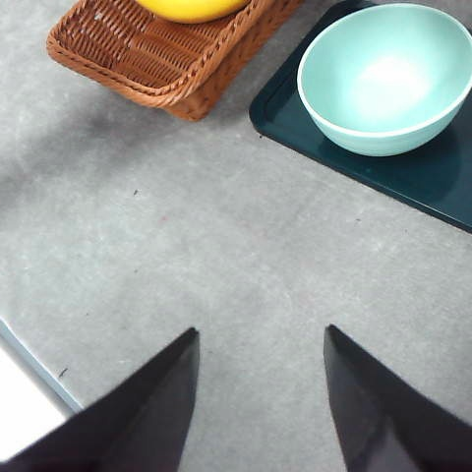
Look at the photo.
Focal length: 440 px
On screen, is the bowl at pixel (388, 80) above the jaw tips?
yes
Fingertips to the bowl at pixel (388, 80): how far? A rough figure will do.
12 inches
